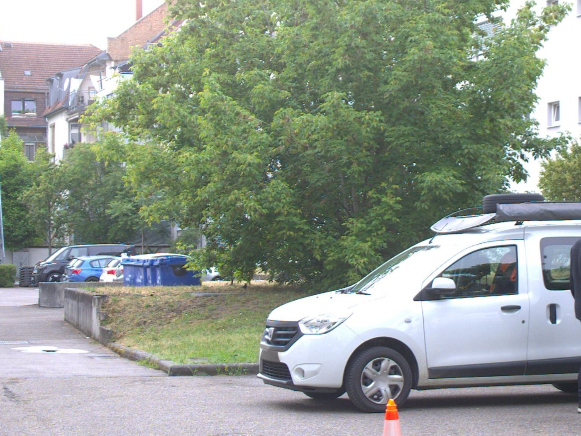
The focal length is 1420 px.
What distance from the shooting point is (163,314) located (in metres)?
24.7

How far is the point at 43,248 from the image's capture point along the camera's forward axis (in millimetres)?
77047

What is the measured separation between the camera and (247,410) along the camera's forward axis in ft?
45.3

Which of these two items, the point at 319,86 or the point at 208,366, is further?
the point at 319,86

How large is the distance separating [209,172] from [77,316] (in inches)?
256

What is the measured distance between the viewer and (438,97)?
2336 centimetres

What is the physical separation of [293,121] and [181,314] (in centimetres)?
390

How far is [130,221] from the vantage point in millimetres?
73938

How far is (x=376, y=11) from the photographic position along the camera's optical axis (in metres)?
23.3

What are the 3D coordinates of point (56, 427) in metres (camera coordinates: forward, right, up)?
(12.30, -2.03, -1.80)

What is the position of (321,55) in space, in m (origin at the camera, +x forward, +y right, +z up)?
(24.29, 0.53, 2.75)

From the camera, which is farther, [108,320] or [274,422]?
[108,320]

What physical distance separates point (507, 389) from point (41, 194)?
66.3 m

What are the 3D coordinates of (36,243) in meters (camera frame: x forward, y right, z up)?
(77.10, -13.80, -1.36)

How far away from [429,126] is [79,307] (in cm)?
1006

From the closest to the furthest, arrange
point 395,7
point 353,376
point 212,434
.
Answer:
point 212,434
point 353,376
point 395,7

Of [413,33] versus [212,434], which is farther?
[413,33]

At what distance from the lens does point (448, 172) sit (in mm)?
24054

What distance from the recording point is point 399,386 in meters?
12.8

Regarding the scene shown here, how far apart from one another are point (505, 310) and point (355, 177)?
38.6ft

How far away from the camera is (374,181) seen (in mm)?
23703

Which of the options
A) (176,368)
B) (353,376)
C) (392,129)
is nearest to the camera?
(353,376)

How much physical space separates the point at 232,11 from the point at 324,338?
1451 centimetres
